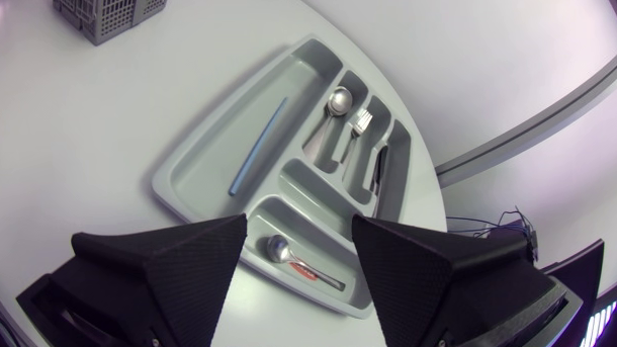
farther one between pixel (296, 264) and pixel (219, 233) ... pixel (296, 264)
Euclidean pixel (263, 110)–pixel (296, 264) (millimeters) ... 201
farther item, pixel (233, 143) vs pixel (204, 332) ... pixel (233, 143)
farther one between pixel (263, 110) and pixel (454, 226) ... pixel (454, 226)
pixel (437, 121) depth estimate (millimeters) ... 726
